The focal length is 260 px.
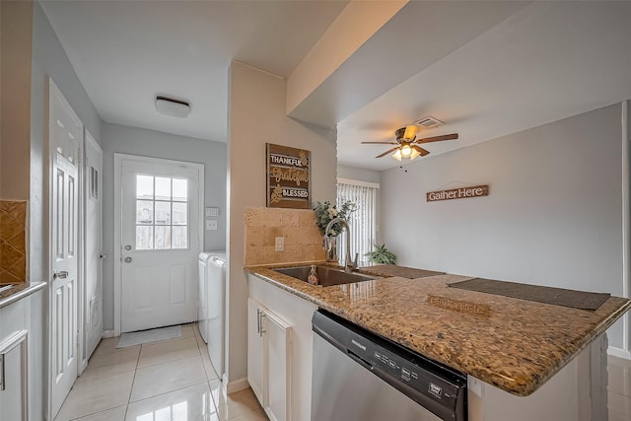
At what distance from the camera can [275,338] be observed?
1.41 meters

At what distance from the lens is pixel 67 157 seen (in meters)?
1.85

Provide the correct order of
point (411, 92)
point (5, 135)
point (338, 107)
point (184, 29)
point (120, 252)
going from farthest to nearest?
point (120, 252), point (411, 92), point (338, 107), point (184, 29), point (5, 135)

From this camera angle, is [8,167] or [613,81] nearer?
[8,167]

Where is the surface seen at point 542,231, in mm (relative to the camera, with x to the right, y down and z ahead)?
(2677, 244, 3070)

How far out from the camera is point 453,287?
124 cm

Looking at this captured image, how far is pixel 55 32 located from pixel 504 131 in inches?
172

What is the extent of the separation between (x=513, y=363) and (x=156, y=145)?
3757 millimetres

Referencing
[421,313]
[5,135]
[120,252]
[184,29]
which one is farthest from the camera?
[120,252]

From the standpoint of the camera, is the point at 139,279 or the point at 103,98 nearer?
the point at 103,98

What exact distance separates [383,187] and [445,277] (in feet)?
13.4

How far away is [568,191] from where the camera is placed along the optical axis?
9.45 ft

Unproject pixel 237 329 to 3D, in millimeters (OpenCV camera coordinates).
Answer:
(-570, 868, 1896)

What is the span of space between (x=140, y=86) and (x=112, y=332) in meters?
2.62

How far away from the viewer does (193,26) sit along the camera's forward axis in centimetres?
159

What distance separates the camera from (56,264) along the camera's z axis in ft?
5.37

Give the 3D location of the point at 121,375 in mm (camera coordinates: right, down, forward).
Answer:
(-1603, 1362, 2156)

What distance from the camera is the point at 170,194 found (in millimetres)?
3275

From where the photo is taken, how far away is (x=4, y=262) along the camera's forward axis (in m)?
1.23

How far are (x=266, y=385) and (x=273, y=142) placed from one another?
1666 millimetres

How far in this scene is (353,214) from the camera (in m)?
5.18

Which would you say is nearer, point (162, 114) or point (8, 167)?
point (8, 167)

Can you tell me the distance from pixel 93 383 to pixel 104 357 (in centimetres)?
47
